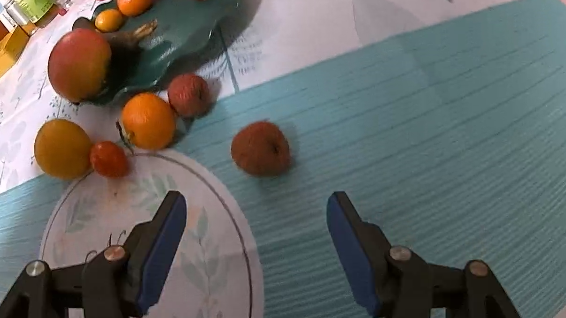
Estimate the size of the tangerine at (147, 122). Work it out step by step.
Actual span ≈ 3.9 cm
Opposite edges: (147, 150), (149, 92)
Span in pixels = √((149 − 147)² + (150 − 92)²) = 58 px
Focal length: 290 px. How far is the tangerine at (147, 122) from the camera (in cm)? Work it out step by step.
Distance = focal length × actual span ÷ span in pixels = 290 × 3.9 ÷ 58 = 19.5 cm
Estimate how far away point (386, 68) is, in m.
0.184
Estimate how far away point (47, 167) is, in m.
0.185
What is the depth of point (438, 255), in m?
0.115
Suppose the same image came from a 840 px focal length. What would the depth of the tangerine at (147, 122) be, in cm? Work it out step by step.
Distance = focal length × actual span ÷ span in pixels = 840 × 3.9 ÷ 58 = 56.5 cm
